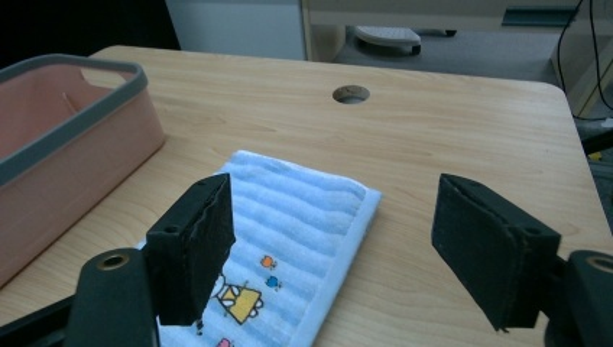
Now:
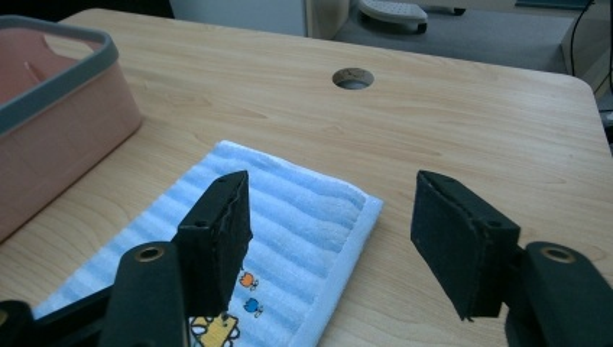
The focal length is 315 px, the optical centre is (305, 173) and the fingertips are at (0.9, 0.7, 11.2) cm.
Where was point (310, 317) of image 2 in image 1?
[322, 288]
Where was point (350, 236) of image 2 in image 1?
[354, 221]
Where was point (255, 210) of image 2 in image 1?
[270, 206]
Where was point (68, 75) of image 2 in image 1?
[109, 99]
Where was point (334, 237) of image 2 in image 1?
[340, 223]
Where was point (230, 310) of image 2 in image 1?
[253, 286]
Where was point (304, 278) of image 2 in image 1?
[316, 258]
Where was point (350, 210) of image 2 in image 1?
[353, 200]
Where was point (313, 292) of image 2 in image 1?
[324, 268]
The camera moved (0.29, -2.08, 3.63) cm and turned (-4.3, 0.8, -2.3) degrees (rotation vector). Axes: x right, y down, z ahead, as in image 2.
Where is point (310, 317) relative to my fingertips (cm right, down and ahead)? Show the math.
Match in image 1: (322, 288)
Lens distortion: small
With the camera's turn undone = (322, 288) rotated by (4.3, -0.8, 2.3) degrees = (313, 262)
Parallax in y = 262 - 317 = -55 px
Pixels from centre = 262 - 173 = 89 px
Depth = (focal length × move down - pixels from centre × move ahead) / parallax = (315 × (-2.08) - 89 × 3.63) / (-55) = (-655.2 - 323.07) / (-55) = -978.27 / (-55) = 17.8 cm
Right of the camera = (x - centre x) × depth / focal length = (310 - 305) × 17.8 / 315 = 0.3 cm
Down from the camera = (y - centre y) × depth / focal length = (317 - 173) × 17.8 / 315 = 8.1 cm
From the fingertips = (right, down, depth) - fingertips = (0.3, 8.1, 17.8) - (0.9, 0.7, 11.2) = (-0.6, 7.4, 6.6) cm
Between the fingers? no
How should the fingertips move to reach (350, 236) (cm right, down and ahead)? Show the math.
Match in image 1: (354, 221)
Lens distortion: small
With the camera's turn undone = (354, 221) rotated by (4.3, -0.8, 2.3) degrees = (348, 199)
Parallax in y = 199 - 236 = -37 px
Pixels from centre = 199 - 173 = 26 px
Depth = (focal length × move down - pixels from centre × move ahead) / parallax = (315 × (-2.08) - 26 × 3.63) / (-37) = (-655.2 - 94.38) / (-37) = -749.58 / (-37) = 20.3 cm
Right of the camera = (x - centre x) × depth / focal length = (350 - 305) × 20.3 / 315 = 2.9 cm
Down from the camera = (y - centre y) × depth / focal length = (236 - 173) × 20.3 / 315 = 4.1 cm
From the fingertips = (right, down, depth) - fingertips = (2.9, 4.1, 20.3) - (0.9, 0.7, 11.2) = (2.0, 3.4, 9.1) cm
Between the fingers? no
